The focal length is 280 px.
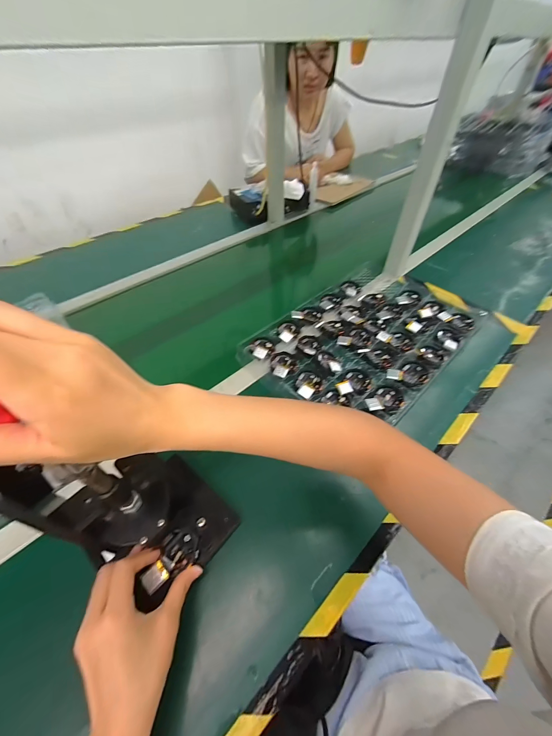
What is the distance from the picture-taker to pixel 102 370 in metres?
0.156

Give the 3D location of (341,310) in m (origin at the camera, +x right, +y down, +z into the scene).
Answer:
(0.141, -0.124, 0.598)

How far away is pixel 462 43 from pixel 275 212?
0.560 meters

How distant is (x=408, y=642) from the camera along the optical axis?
1.238ft

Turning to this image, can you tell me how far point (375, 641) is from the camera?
387 millimetres

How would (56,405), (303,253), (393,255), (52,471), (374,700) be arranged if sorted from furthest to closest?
(303,253)
(393,255)
(374,700)
(52,471)
(56,405)

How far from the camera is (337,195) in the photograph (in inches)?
43.52

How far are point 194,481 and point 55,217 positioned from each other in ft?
6.174

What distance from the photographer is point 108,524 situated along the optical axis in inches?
10.81

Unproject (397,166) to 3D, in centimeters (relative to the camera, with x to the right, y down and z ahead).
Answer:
(63.9, -106.4, 146.2)

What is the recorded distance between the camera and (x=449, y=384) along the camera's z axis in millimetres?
480

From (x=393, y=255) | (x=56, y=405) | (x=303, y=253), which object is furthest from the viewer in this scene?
(x=303, y=253)

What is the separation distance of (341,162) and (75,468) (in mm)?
1597

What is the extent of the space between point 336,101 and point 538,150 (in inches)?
33.69

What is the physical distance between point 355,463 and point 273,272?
933 millimetres

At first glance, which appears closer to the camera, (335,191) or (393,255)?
(393,255)

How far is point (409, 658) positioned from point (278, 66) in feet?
3.669

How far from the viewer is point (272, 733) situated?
31.2cm

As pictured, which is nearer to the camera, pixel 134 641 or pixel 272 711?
pixel 134 641

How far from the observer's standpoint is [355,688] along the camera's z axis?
336mm

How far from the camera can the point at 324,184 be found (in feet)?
3.724

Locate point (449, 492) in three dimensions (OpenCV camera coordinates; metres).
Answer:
(0.136, 0.098, 0.217)
